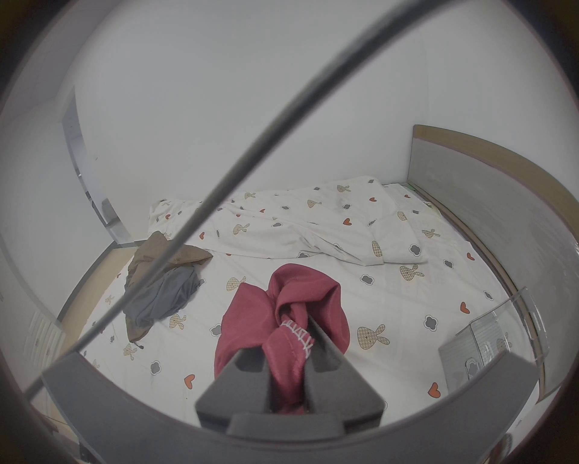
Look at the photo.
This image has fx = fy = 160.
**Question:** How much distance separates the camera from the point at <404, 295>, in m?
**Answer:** about 0.385 meters

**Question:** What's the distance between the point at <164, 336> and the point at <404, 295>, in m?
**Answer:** about 0.786 meters

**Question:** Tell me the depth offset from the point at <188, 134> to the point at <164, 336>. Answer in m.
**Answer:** about -0.445 meters

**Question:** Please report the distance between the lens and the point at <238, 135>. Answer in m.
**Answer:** about 0.848 meters

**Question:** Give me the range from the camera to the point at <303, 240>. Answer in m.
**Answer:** about 0.578 meters

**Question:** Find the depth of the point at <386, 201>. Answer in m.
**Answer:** about 0.664 meters

